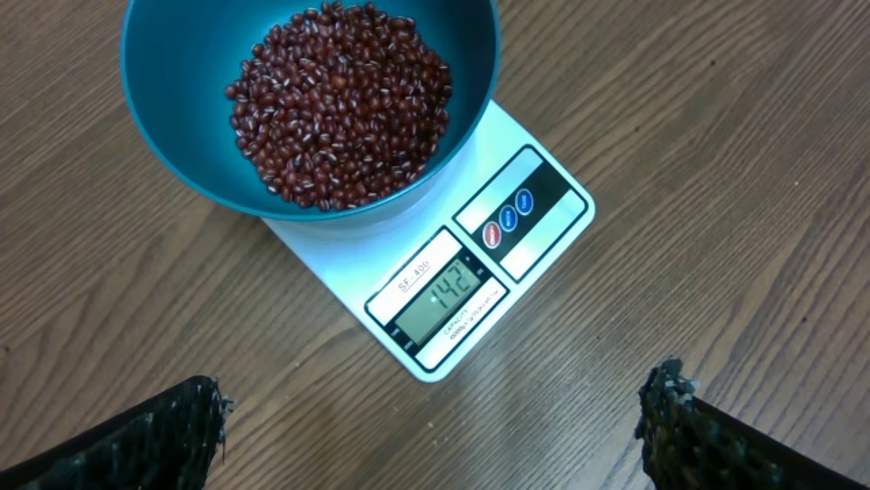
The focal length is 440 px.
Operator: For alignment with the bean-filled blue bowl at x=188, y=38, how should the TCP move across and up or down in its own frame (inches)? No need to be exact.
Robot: Move 5 in left and 3 in up.
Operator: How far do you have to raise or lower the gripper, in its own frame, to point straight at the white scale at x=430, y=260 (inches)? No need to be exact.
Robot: Move 2 in down.
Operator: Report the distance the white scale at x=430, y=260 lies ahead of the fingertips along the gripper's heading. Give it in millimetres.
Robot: Something like 158 mm.
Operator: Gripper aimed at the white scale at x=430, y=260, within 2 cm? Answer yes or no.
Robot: no
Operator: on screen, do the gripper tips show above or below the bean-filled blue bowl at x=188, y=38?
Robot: In the frame, the gripper tips are below the bean-filled blue bowl at x=188, y=38.
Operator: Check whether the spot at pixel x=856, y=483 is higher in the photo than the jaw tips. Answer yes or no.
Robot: No.
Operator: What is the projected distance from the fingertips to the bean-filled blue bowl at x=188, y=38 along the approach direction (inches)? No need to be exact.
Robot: 7 in from the fingertips.
